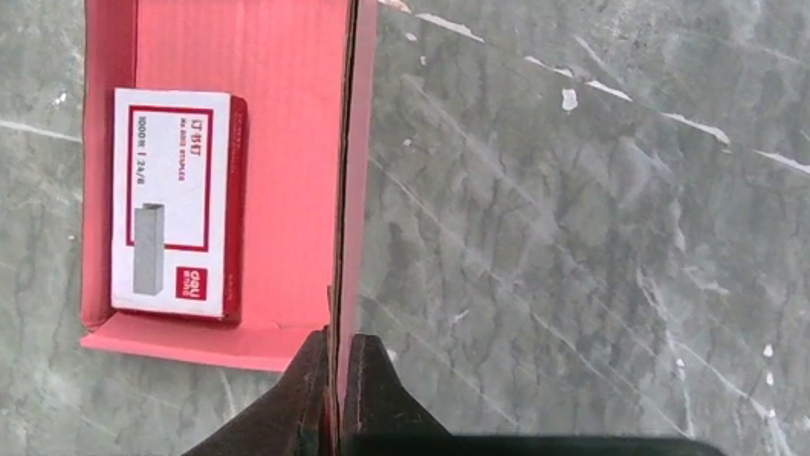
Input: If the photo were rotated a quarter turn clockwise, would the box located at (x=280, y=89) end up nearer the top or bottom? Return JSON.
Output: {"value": "top"}
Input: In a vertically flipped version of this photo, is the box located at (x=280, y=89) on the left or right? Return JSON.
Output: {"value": "left"}
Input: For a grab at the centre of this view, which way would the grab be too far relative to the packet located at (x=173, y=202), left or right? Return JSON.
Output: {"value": "right"}
